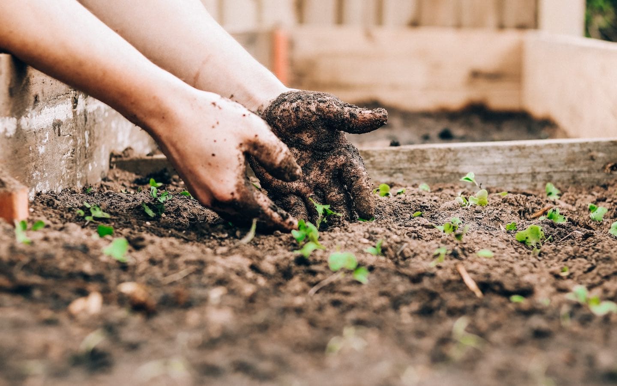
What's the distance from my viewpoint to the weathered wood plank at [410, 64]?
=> 2052 mm
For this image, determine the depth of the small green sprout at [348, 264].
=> 806 mm
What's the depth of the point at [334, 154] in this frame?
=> 1008 mm
